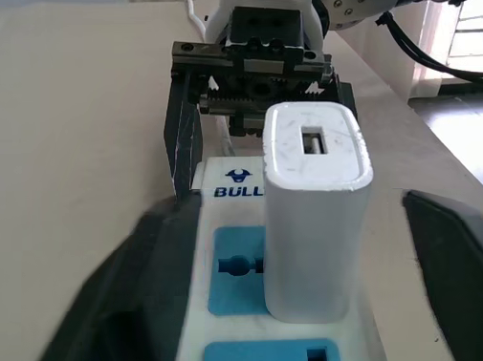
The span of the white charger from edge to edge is 2.2 cm.
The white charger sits 8.1 cm from the camera.
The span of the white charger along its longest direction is 6.2 cm.
